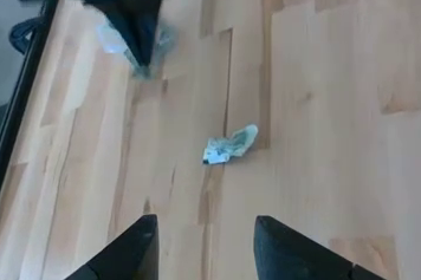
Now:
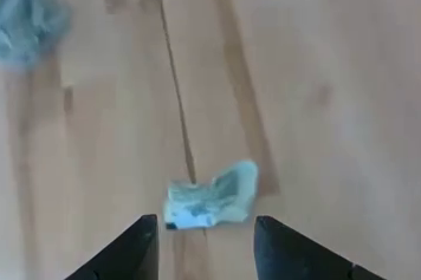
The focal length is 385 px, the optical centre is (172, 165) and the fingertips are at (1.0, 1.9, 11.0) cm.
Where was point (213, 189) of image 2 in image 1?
[231, 140]
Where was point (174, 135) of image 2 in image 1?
[220, 111]
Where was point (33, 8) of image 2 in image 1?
[156, 31]
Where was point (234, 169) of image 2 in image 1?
[246, 129]
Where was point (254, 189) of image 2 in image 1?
[253, 140]
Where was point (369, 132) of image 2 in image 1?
[326, 120]
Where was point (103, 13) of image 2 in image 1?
[196, 38]
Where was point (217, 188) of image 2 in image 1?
[234, 139]
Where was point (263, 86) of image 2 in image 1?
[276, 90]
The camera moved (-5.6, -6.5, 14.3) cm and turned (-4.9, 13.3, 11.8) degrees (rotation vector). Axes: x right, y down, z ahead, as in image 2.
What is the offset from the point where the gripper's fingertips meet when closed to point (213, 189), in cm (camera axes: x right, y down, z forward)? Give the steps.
Match in image 1: (231, 140)
Lens distortion: small
With the camera's turn undone = (231, 140) rotated by (4.9, -13.3, -11.8) degrees = (132, 105)
Disparity in y = 105 - 189 = -84 px
Pixels from centre = 105 - 165 = -60 px
Depth = (focal length × move down - pixels from centre × move ahead) / disparity = (385 × (-6.5) - (-60) × 14.3) / (-84) = (-2502.5 - (-858)) / (-84) = -1644.5 / (-84) = 19.6 cm
Right of the camera = (x - centre x) × depth / focal length = (213 - 172) × 19.6 / 385 = 2.1 cm
Down from the camera = (y - centre y) × depth / focal length = (189 - 165) × 19.6 / 385 = 1.2 cm
Offset = (right, down, depth) - fingertips = (2.1, 1.2, 19.6) - (1.0, 1.9, 11.0) = (1.1, -0.7, 8.6) cm
Between the fingers? no
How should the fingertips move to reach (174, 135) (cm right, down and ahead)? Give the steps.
Match in image 1: (220, 111)
Lens distortion: small
With the camera's turn undone = (220, 111) rotated by (4.9, -13.3, -11.8) degrees = (115, 77)
Disparity in x = 115 - 174 = -59 px
Pixels from centre = 115 - 172 = -57 px
Depth = (focal length × move right - pixels from centre × move ahead) / disparity = (385 × (-5.6) - (-57) × 14.3) / (-59) = (-2156 - (-815.1)) / (-59) = -1340.9 / (-59) = 22.7 cm
Right of the camera = (x - centre x) × depth / focal length = (174 - 172) × 22.7 / 385 = 0.1 cm
Down from the camera = (y - centre y) × depth / focal length = (135 - 165) × 22.7 / 385 = -1.8 cm
Offset = (right, down, depth) - fingertips = (0.1, -1.8, 22.7) - (1.0, 1.9, 11.0) = (-0.9, -3.7, 11.7) cm
Between the fingers? no
